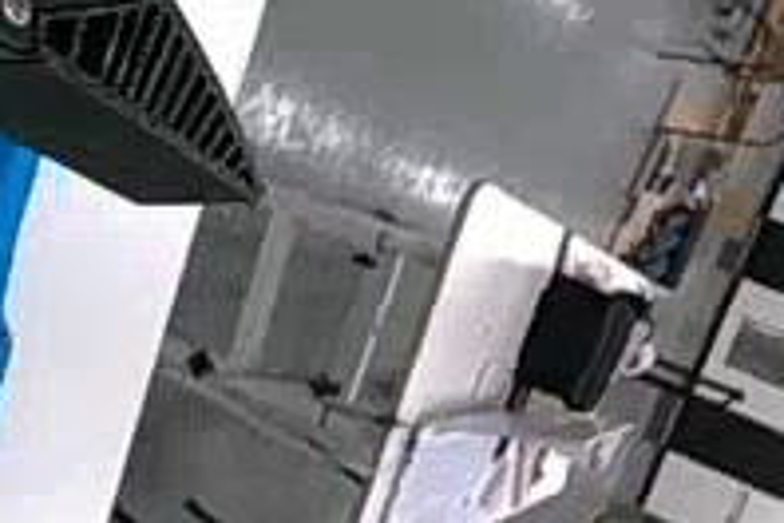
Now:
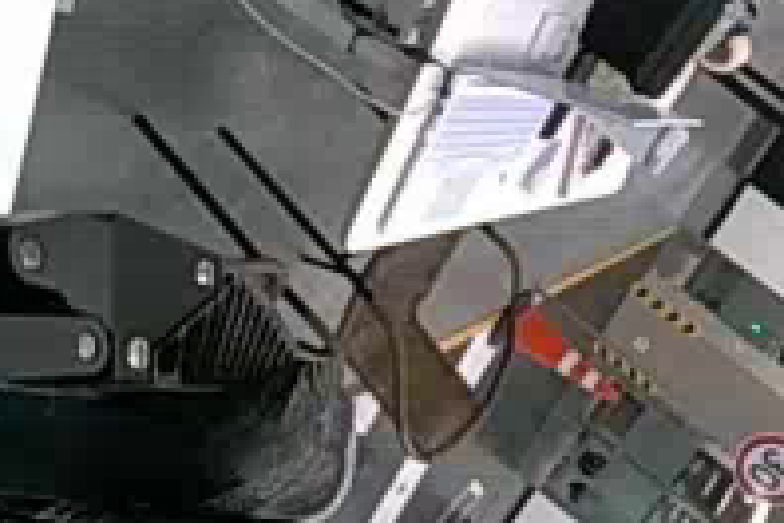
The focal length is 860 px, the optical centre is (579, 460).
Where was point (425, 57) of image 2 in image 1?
[393, 421]
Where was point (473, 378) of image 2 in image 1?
out of view
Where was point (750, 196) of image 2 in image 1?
[671, 461]
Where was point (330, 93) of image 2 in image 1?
[284, 450]
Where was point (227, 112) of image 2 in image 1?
[193, 486]
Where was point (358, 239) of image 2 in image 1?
out of view
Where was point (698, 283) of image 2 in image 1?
out of view
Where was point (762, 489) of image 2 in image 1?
out of view
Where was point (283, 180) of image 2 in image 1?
out of view
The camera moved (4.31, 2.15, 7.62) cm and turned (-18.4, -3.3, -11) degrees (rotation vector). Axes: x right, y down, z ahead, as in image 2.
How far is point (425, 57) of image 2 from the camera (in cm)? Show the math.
In image 1: (393, 421)
Lens distortion: small
Corrected for the turn = (393, 421) rotated by (18.4, 3.3, 11) degrees = (472, 100)
Disparity in x = 472 - 425 = 47 px
Pixels from centre = 472 - 579 = -107 px
Depth = (focal length · move right - pixels from centre · move ahead) / disparity = (860 · 4.31 - (-107) · 7.62) / 47 = (3706.6 - (-815.34)) / 47 = 4521.94 / 47 = 96.2 cm
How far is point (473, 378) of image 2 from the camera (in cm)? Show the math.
In image 1: out of view, so can't triangulate
Estimated depth ≈ 558.0 cm
